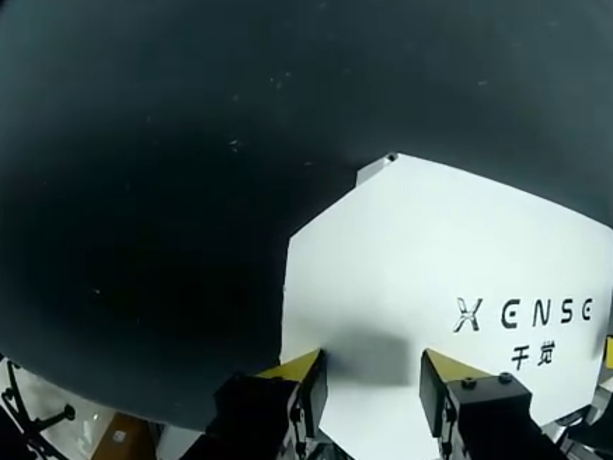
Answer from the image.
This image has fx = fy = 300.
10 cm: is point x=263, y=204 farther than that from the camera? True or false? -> True.
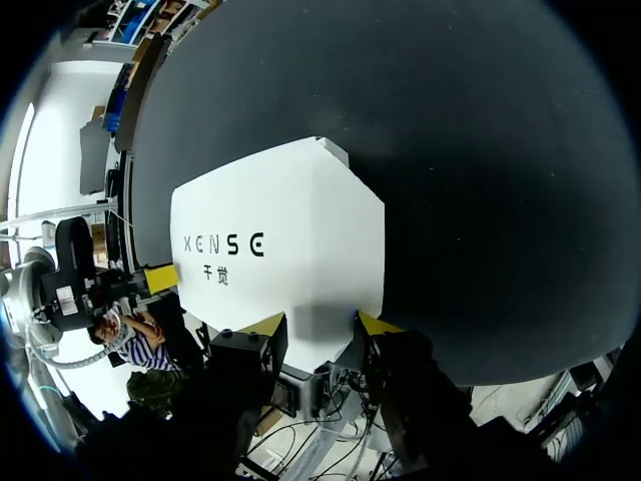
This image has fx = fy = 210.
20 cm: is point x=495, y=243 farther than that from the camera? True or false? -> False.
